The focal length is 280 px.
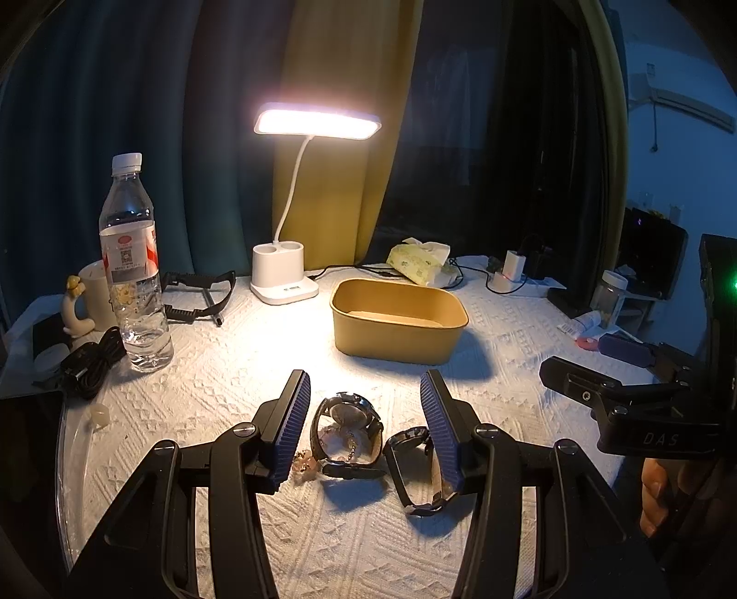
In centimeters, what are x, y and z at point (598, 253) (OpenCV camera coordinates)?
(86.9, -17.9, 78.7)

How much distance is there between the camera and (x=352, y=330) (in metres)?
0.313

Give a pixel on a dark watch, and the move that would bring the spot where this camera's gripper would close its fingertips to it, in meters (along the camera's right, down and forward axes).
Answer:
(348, 431), offset (-0.014, 0.075, 0.091)

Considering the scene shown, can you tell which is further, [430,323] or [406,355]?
[430,323]

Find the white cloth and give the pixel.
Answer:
(230, 382)

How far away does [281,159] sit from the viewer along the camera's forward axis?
0.444 meters

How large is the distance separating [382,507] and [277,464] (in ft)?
0.464

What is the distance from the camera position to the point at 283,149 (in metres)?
0.436

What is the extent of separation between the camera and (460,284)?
0.583 m

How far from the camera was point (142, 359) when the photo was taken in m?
0.228

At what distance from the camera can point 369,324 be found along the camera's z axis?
0.994 ft

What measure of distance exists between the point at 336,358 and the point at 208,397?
15.1 cm

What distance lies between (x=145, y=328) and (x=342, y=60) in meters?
0.496

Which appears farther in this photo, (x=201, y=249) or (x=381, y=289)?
(x=201, y=249)

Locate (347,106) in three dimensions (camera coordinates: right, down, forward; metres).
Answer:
(-0.032, -0.336, 0.405)

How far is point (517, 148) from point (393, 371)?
3.351 feet

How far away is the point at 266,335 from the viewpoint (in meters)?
0.344

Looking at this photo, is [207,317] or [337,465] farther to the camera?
[207,317]

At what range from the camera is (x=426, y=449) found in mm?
211

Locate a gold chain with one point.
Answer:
(303, 463)

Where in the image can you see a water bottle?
(134,272)
